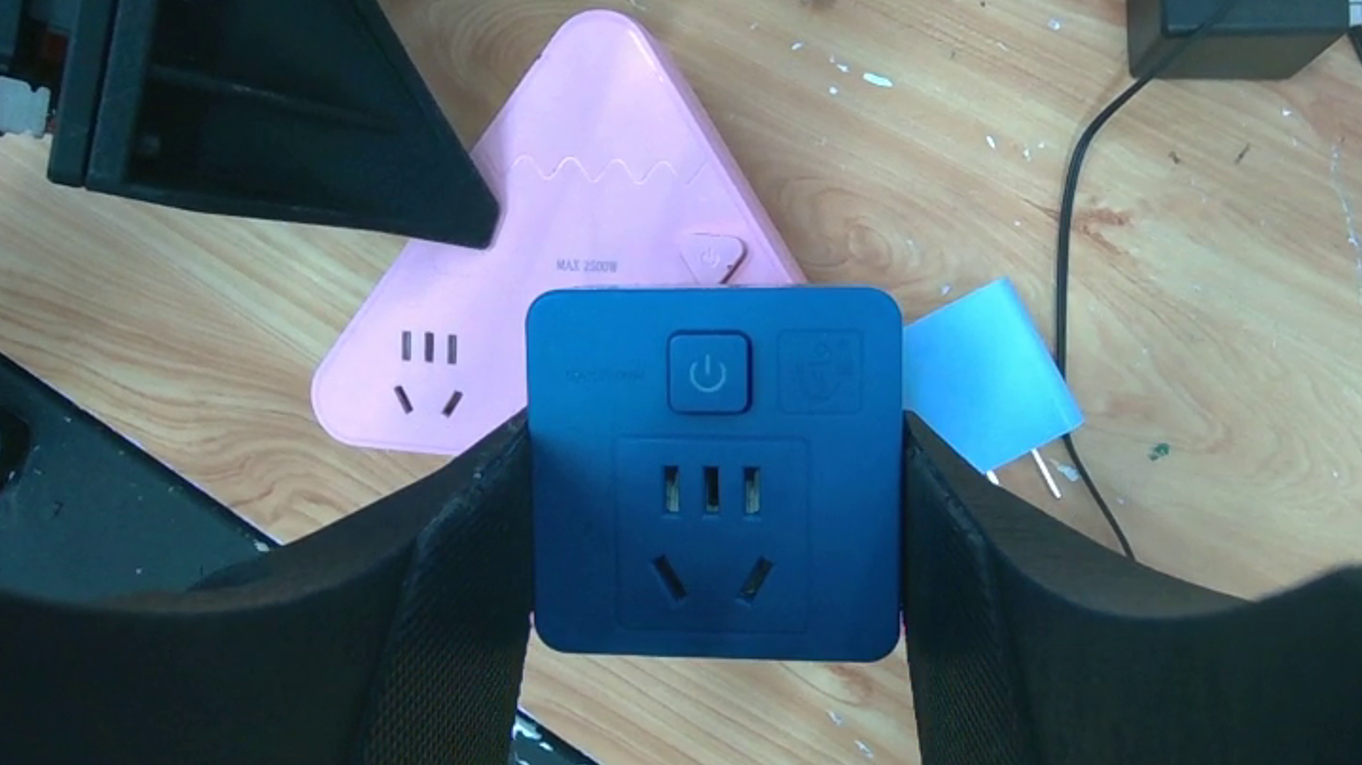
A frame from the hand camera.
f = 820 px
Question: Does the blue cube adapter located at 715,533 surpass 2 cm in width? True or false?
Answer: True.

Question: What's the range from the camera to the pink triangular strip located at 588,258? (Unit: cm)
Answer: Roughly 20.5 cm.

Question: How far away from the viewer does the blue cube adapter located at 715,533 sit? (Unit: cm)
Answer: Roughly 12.3 cm.

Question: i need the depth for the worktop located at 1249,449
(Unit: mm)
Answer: Roughly 220 mm.

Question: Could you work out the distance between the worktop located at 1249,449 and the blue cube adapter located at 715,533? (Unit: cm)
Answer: Roughly 17.1 cm.

